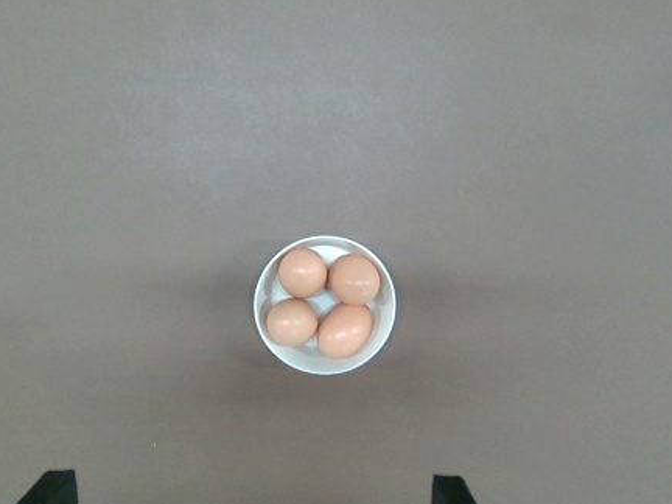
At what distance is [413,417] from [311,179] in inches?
9.52

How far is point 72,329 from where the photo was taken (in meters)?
0.539

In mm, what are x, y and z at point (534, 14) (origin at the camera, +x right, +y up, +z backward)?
(169, 203, -530)

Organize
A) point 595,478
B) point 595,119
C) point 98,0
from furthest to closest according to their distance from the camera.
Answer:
1. point 595,478
2. point 595,119
3. point 98,0

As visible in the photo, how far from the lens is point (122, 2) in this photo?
0.507 m

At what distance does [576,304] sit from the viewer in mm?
565

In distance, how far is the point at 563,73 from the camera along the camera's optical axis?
0.538 metres

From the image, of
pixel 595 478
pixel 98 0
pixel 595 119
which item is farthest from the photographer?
pixel 595 478

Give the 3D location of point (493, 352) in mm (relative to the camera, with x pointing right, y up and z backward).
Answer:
(146, -93, -566)

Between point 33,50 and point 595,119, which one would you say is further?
point 595,119

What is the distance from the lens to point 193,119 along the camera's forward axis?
52.3 cm

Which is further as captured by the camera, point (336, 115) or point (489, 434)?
point (489, 434)

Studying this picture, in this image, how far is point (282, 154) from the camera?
0.532 metres

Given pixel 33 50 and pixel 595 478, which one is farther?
pixel 595 478

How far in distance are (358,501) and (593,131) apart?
40.5 cm

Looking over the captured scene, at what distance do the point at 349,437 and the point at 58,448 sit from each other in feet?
0.911

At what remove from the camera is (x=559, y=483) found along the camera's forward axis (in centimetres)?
58.7

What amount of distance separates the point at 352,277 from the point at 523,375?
20.1cm

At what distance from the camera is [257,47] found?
1.702ft

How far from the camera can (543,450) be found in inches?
22.89

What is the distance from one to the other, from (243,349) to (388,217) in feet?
0.587

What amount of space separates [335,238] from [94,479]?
331 millimetres

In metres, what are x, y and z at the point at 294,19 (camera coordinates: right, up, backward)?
(-0.036, 0.199, -0.518)
